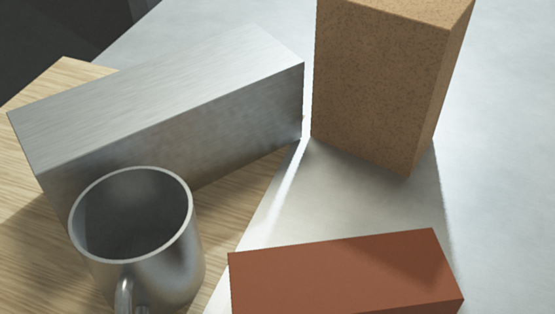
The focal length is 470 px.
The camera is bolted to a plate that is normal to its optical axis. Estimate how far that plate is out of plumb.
46 deg
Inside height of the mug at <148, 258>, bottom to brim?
7 cm
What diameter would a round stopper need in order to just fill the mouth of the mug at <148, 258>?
8 cm
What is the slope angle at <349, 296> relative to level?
0 deg
